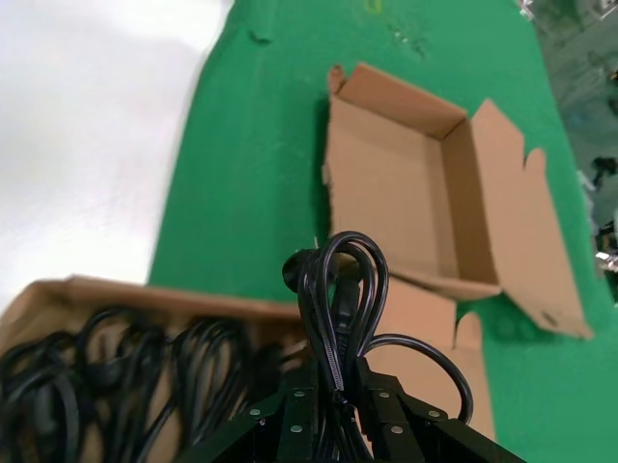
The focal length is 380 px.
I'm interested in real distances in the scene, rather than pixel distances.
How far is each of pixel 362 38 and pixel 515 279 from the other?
15.61 inches

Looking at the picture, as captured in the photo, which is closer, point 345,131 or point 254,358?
point 254,358

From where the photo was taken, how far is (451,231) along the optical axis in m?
0.48

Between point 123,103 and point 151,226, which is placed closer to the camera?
point 151,226

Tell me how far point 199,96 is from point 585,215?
0.64 metres

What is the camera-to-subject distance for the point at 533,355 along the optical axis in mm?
464

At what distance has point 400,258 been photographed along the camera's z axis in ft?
1.41

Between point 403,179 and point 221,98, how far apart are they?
0.24 meters

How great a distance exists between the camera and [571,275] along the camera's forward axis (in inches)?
21.88

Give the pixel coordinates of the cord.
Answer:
(339,289)

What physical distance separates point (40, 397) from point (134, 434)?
6.1cm

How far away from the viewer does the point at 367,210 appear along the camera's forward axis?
0.43 metres

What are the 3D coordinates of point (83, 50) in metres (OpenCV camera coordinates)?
(-0.218, -0.175, 0.358)

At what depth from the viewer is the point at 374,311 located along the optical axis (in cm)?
16.1

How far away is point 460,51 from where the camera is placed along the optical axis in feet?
2.18

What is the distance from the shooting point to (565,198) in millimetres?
629

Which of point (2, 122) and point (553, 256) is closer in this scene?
point (2, 122)

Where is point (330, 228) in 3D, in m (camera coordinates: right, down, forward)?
(0.018, -0.005, 0.354)
